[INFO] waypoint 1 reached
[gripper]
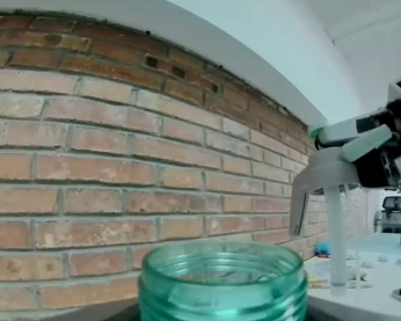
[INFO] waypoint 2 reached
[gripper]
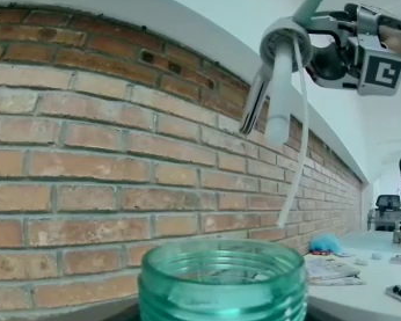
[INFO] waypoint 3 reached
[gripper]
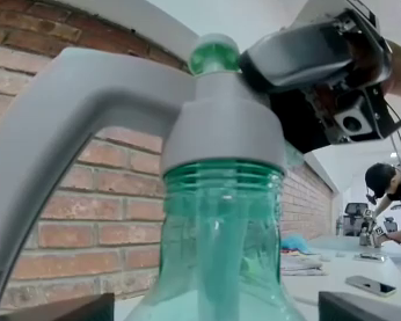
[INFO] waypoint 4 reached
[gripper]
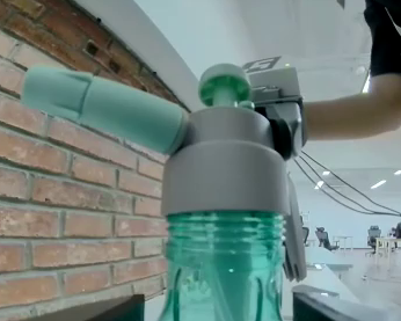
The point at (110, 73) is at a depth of 44.9 centimetres.
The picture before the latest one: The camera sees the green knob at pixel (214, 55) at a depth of 11.5 centimetres.
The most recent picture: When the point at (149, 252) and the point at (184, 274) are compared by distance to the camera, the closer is the point at (184, 274).
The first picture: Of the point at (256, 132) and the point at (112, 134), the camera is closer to the point at (112, 134).
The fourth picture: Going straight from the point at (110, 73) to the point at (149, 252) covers 50.0 centimetres.
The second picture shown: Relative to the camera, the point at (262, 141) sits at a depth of 63.4 centimetres.
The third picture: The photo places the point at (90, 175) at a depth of 35.1 centimetres.
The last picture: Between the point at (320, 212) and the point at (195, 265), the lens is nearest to the point at (195, 265).
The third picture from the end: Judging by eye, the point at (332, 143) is 95.7 centimetres from the camera.
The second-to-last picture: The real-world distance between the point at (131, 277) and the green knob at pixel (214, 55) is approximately 43.9 centimetres.
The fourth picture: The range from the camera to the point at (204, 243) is 6.2 centimetres.
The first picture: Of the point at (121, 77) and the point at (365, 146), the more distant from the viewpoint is the point at (121, 77).
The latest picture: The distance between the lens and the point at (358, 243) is 316.7 centimetres.
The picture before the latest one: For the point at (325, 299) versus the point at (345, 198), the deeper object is the point at (345, 198).
